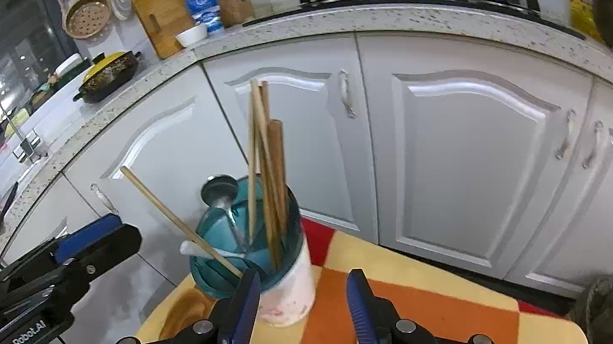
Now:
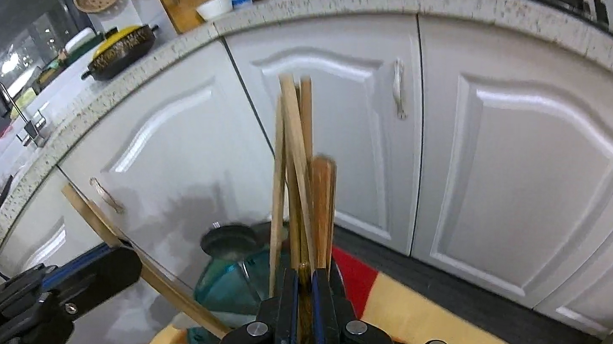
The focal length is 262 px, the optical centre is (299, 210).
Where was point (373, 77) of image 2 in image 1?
[326, 86]
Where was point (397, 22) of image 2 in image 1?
[340, 39]
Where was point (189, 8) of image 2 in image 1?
[169, 36]
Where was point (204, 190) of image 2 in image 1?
[190, 193]
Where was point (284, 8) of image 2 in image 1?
[251, 35]
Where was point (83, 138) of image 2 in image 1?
[86, 147]
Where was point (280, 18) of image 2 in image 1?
[249, 44]
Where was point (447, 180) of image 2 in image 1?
[398, 166]
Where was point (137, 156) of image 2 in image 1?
[131, 165]
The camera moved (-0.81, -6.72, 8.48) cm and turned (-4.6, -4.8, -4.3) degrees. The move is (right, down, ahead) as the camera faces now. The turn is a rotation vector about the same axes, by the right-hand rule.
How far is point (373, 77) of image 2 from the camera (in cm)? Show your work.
In image 1: (326, 86)
Lens distortion: too large to triangulate
Depth by eye ≈ 38.3 cm
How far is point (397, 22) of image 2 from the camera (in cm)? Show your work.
In image 1: (340, 39)
Lens distortion: too large to triangulate
Depth by eye ≈ 27.8 cm
